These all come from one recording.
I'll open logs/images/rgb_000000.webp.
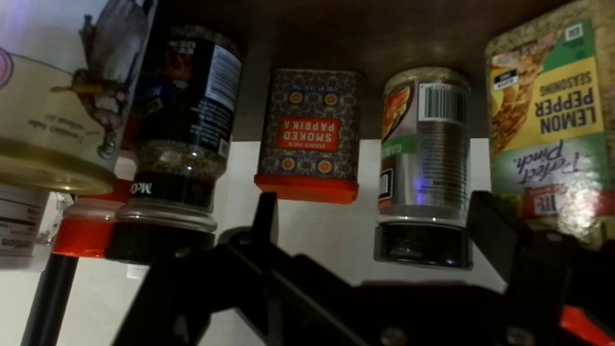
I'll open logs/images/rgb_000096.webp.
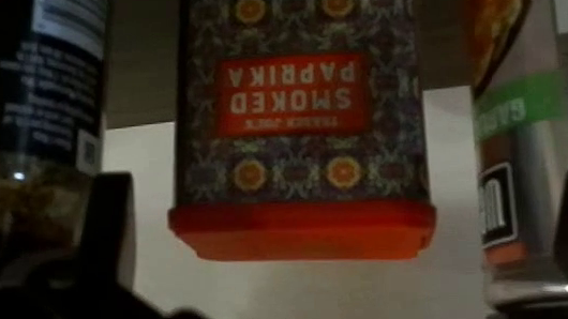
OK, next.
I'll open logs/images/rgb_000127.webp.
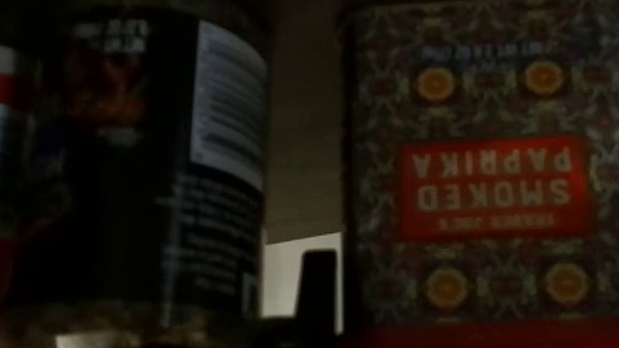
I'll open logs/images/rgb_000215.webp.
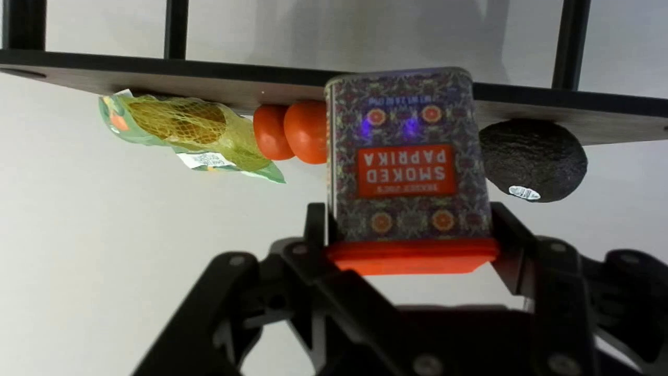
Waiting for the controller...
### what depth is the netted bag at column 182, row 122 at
40.7 centimetres

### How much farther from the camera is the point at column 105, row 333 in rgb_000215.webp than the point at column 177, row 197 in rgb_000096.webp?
61.0 centimetres

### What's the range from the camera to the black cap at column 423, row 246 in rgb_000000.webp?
19.6 centimetres

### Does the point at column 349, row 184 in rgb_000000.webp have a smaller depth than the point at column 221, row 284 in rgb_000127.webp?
nope

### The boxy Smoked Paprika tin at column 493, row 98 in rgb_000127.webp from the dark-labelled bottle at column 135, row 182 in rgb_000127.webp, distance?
7.3 centimetres

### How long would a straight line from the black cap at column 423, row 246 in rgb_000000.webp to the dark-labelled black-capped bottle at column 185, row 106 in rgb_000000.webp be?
15.0 centimetres

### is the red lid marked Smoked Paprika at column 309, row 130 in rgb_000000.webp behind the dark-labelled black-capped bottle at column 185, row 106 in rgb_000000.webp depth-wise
yep

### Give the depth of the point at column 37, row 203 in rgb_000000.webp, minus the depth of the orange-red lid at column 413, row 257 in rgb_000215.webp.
5.1 centimetres

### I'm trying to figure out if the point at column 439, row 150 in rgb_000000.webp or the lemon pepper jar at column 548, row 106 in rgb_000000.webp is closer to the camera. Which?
the lemon pepper jar at column 548, row 106 in rgb_000000.webp

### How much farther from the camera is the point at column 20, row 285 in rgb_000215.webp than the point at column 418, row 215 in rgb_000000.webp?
61.2 centimetres

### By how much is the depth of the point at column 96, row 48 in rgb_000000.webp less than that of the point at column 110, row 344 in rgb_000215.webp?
66.9 centimetres

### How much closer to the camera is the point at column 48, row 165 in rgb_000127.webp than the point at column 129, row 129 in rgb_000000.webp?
4.9 centimetres

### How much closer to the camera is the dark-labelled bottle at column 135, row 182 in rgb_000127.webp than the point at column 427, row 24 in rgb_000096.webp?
12.7 centimetres

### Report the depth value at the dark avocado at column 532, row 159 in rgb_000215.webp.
29.7 centimetres

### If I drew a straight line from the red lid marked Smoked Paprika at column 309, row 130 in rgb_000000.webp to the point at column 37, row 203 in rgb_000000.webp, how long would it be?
15.3 centimetres

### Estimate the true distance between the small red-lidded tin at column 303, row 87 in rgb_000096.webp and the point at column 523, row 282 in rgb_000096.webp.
6.8 centimetres

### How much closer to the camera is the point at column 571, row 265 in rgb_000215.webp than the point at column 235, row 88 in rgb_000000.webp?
10.0 centimetres

